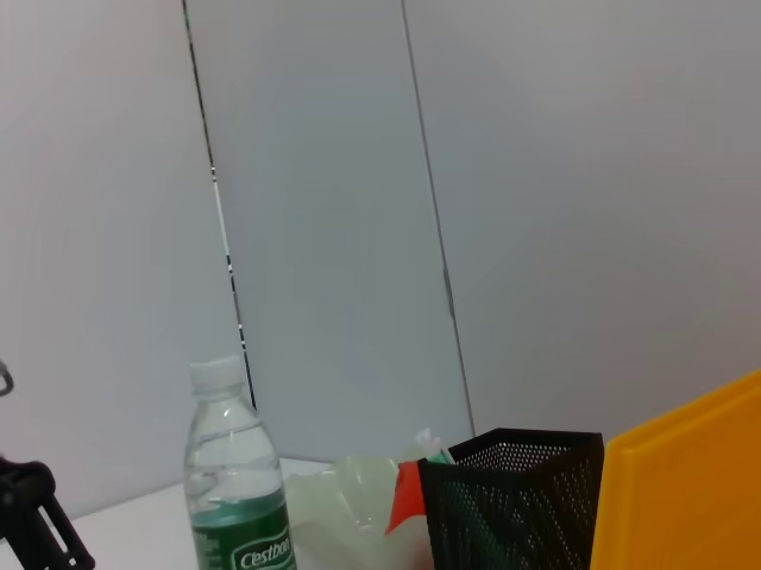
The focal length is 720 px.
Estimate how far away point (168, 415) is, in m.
0.917
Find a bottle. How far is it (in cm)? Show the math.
Location: (233, 477)
Opposite edges: (185, 475), (278, 460)
Size in pixels = √((278 − 185)² + (475 − 460)²) = 94 px
Real size ≈ 5.6 cm
Distance = focal length × real size ÷ size in pixels = 720 × 5.6 ÷ 94 = 42.9 cm
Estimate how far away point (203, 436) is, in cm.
44.0
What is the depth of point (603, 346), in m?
0.580
